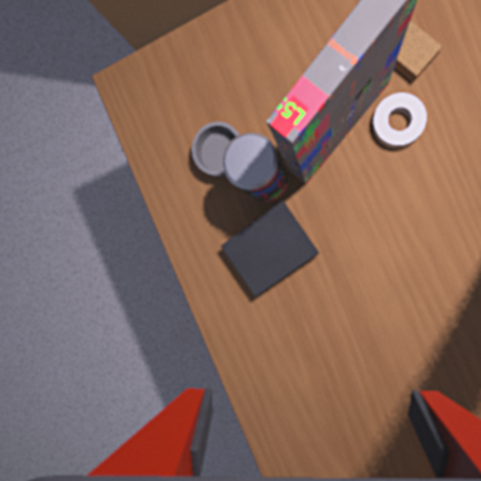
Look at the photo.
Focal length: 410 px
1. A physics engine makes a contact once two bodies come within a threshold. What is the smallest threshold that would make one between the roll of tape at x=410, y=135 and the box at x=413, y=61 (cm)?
2.3
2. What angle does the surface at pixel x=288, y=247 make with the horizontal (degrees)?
0
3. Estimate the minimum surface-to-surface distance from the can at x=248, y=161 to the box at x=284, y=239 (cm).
1.2
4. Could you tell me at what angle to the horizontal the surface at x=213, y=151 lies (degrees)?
0
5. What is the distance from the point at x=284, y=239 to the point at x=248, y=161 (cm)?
13.3
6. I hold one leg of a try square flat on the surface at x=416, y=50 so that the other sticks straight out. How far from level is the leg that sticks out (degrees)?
90
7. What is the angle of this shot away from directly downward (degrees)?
13
